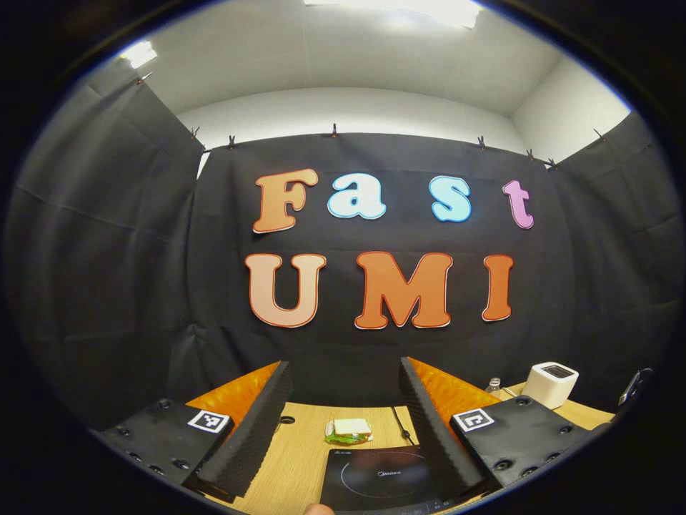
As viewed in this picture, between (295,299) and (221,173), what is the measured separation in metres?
0.75

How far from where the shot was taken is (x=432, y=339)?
737 mm

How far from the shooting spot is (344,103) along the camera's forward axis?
5.782 ft

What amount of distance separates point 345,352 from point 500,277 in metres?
0.67

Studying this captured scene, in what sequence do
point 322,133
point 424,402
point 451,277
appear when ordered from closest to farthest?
1. point 424,402
2. point 451,277
3. point 322,133

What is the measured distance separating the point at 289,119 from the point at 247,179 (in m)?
1.39

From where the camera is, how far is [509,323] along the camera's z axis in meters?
0.68

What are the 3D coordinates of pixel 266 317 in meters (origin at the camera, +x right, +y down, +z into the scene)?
(-0.285, 0.252, 0.790)

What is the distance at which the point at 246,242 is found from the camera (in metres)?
0.85

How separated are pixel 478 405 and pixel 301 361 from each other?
0.82m

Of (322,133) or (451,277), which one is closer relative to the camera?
(451,277)

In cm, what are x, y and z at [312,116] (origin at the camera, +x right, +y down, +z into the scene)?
(-27.7, -150.1, 174.4)

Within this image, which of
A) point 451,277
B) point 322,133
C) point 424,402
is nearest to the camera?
point 424,402

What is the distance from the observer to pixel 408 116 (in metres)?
1.71

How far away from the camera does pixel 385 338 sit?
0.76 meters

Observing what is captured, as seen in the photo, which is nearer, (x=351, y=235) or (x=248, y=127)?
(x=351, y=235)

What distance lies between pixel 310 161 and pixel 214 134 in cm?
178.7

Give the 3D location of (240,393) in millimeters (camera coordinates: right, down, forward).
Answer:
(-54, 81, 91)

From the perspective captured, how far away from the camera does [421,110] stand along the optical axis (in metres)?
1.72

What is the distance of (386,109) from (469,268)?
1.92m

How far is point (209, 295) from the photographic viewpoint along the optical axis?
0.78 metres

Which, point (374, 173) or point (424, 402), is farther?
point (374, 173)

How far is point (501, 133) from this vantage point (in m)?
1.66
